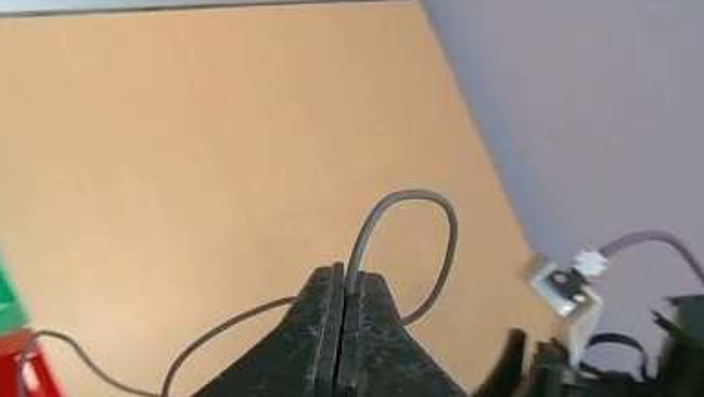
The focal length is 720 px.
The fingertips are 344 mm off the table.
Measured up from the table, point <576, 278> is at 224 mm.
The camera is 448 mm above the table.
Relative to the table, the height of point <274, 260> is 0 mm.
